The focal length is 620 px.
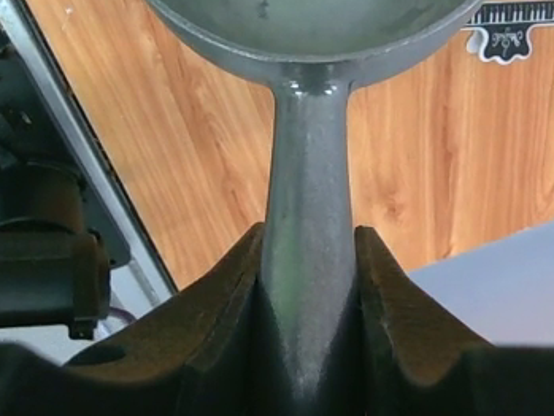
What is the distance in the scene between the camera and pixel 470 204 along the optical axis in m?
0.58

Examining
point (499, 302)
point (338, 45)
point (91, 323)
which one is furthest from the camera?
point (499, 302)

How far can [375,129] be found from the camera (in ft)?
1.58

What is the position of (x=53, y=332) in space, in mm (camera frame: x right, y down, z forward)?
(-109, 61, 322)

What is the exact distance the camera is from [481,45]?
0.43 metres

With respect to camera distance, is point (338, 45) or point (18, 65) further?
point (18, 65)

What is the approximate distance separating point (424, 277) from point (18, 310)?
465mm

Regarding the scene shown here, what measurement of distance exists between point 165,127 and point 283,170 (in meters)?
0.34

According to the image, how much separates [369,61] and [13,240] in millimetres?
276

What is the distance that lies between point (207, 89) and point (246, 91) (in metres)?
0.03

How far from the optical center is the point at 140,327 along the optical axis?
0.09 meters

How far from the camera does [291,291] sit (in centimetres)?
10.4

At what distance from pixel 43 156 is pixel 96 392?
397 millimetres

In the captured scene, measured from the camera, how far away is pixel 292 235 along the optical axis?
10.7 centimetres

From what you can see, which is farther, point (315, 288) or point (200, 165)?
point (200, 165)

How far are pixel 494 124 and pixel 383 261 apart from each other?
43.6 cm

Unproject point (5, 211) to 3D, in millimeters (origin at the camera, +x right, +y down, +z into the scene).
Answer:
(-157, 1, 378)

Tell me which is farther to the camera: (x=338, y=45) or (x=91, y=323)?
(x=91, y=323)

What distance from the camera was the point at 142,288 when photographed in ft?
1.79

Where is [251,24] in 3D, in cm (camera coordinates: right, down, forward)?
(-0.6, -4.1, 13.7)

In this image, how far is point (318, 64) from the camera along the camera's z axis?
107 mm

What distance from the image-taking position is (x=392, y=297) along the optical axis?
0.10 metres

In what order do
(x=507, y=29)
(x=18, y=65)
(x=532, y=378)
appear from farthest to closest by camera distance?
(x=507, y=29), (x=18, y=65), (x=532, y=378)
